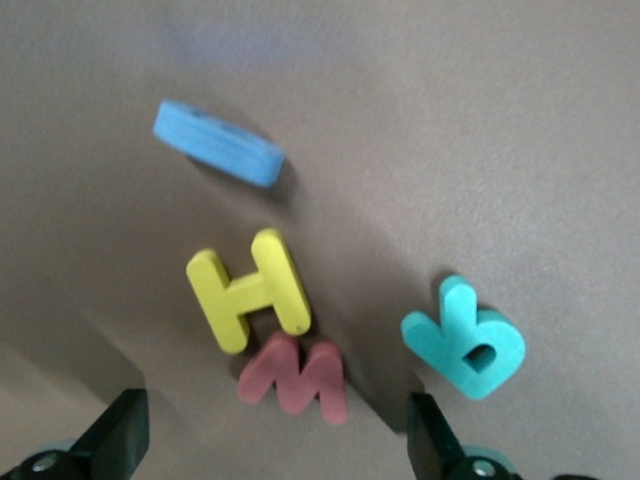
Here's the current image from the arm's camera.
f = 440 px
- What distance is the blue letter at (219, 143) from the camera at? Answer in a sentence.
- As far as I can tell, the blue letter at (219, 143) is 0.100 meters from the camera.
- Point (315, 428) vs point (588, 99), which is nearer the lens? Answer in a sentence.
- In the depth comparison of point (315, 428) and point (588, 99), the closer one is point (588, 99).
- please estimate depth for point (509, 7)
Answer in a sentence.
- From where the picture was taken, point (509, 7) is about 0.111 meters away.
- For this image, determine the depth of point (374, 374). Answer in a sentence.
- The estimated depth of point (374, 374) from the camera is 0.140 meters.
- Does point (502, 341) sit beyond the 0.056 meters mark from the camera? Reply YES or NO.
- YES
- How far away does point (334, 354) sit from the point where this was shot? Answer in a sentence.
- The z-distance from the camera to point (334, 354) is 0.131 meters.
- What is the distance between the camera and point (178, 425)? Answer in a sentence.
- The distance between the lens and point (178, 425) is 0.147 meters.
